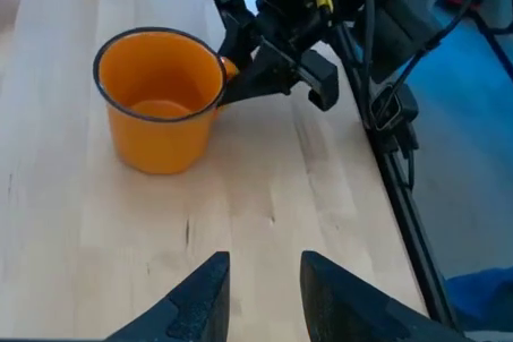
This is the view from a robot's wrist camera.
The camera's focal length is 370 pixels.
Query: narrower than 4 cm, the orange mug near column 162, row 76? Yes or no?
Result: no
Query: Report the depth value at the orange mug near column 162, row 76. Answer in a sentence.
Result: The orange mug near column 162, row 76 sits 38.4 cm from the camera.
